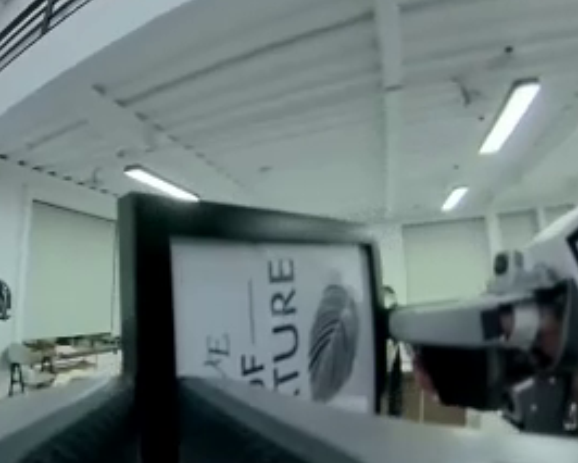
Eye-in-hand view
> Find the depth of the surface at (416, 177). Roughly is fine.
453 centimetres
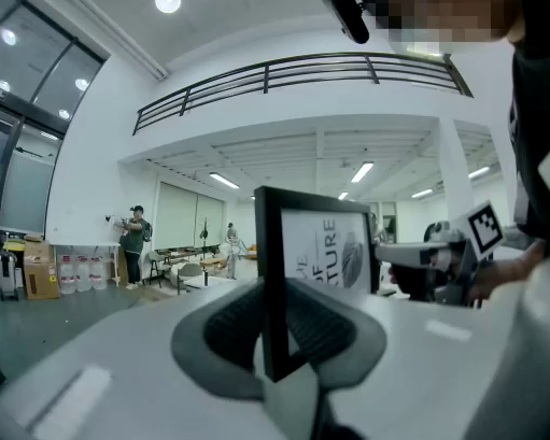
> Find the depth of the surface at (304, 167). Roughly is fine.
358 centimetres
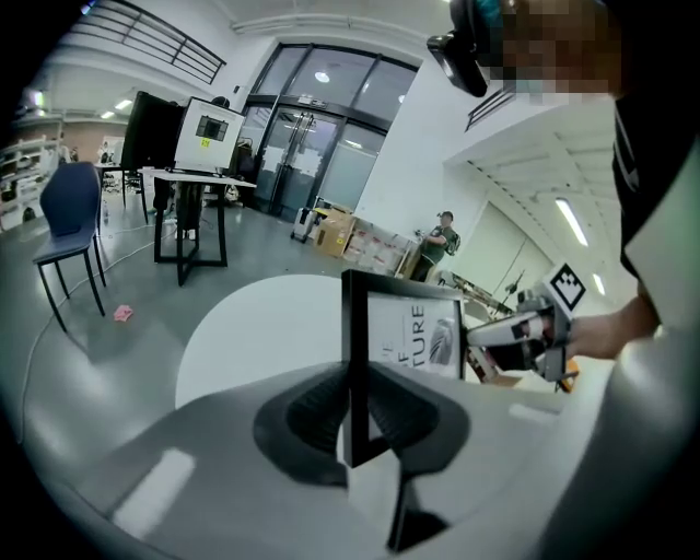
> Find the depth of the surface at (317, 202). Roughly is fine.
330 centimetres
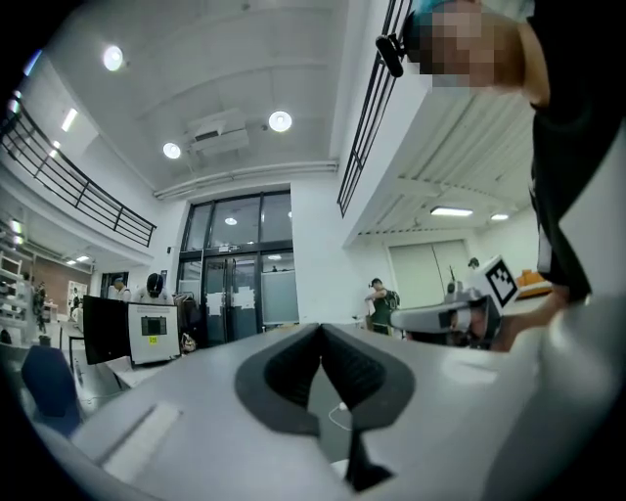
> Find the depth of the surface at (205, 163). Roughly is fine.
380 centimetres
